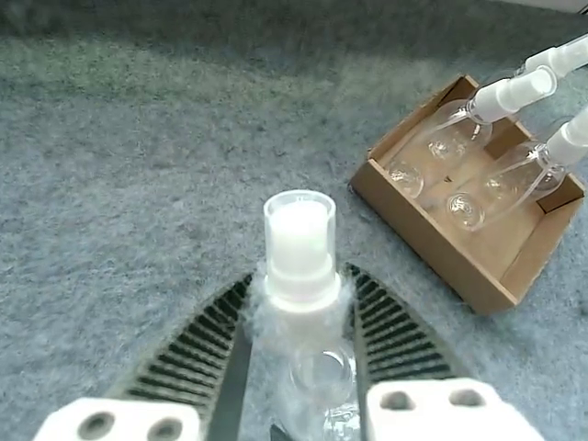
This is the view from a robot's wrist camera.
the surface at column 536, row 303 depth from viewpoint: 0.357 m
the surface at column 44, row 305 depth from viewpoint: 0.253 m
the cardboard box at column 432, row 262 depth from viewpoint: 0.334 m
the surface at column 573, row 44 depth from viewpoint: 0.265 m
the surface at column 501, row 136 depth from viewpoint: 0.388 m
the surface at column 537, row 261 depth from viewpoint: 0.332 m
